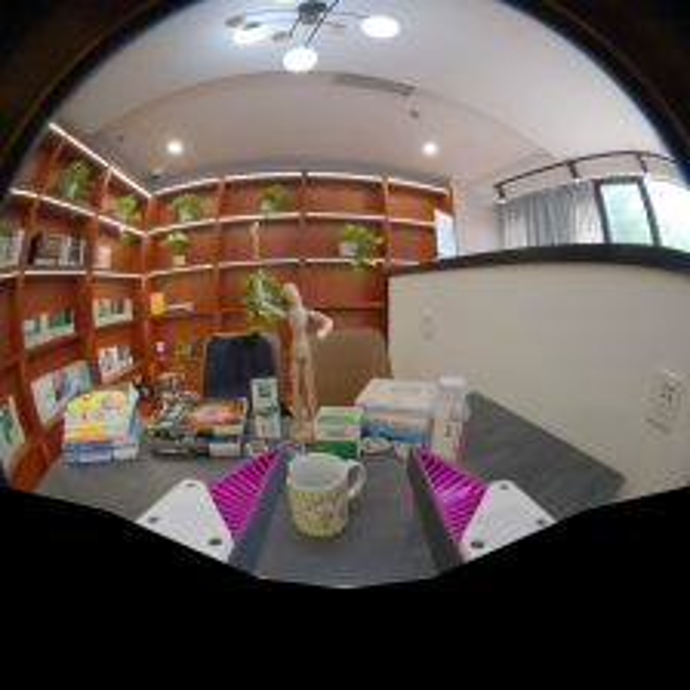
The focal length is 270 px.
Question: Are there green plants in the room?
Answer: Yes, several on the shelves

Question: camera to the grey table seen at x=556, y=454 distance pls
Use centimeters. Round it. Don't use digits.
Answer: thirty-nine centimetres

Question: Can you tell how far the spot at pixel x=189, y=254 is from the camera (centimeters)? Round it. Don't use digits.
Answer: two hundred thirty-three centimetres

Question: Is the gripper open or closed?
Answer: The gripper is open.

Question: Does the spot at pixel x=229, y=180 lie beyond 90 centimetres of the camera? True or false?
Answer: true

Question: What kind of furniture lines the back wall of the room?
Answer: Wooden bookshelves

